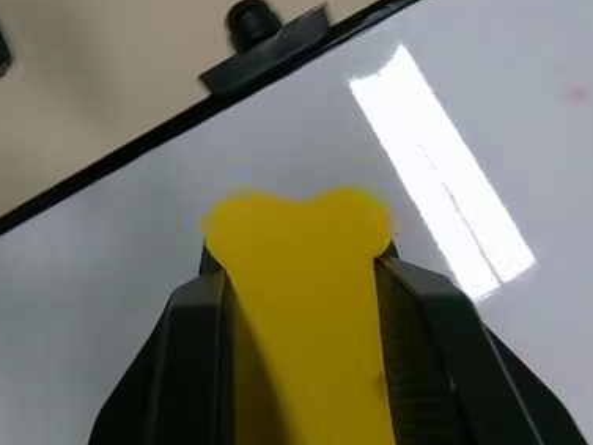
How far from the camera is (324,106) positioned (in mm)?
138

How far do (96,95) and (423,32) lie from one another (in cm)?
8.2

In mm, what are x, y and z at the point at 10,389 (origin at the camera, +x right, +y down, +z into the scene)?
(-66, 39, 137)

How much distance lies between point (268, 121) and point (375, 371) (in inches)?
2.64

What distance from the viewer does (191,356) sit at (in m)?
0.072

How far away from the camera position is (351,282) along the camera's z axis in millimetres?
98

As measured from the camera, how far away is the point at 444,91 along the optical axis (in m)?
0.133

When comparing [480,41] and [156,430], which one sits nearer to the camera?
[156,430]

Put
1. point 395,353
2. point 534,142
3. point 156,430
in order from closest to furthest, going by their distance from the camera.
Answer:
point 156,430
point 395,353
point 534,142

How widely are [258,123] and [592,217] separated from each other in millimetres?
70

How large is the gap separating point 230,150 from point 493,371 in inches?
3.39

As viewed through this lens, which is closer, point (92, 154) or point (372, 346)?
point (372, 346)

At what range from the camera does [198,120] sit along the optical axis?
0.145 m

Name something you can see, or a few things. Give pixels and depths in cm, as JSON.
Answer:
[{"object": "yellow eraser", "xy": [299, 264], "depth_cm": 9.9}]

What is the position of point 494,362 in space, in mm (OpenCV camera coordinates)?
(22, 16, 71)

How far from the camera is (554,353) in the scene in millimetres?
115

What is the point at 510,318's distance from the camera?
11.9 centimetres

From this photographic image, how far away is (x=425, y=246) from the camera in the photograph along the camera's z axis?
0.414 ft
